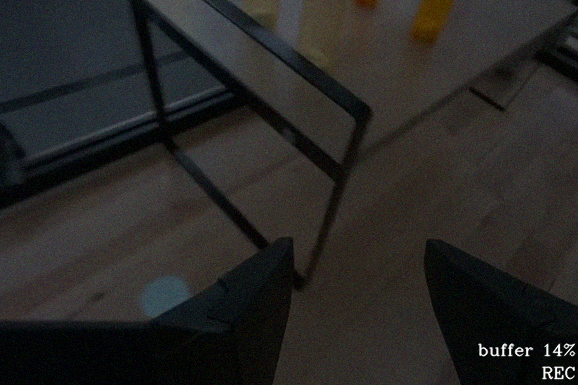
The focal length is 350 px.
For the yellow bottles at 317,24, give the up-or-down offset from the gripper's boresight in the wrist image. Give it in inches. Shift 3.1 inches up to line up.
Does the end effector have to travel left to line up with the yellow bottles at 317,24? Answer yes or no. Yes.
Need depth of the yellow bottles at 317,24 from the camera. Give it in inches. The depth is 7.4 inches.
